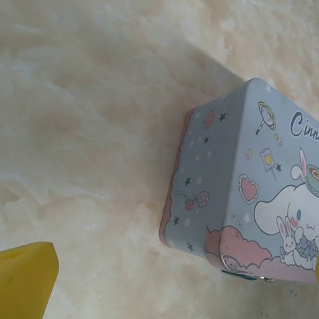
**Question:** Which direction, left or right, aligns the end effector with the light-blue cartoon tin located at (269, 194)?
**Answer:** right

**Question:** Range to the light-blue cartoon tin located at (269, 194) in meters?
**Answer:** about 0.175 m

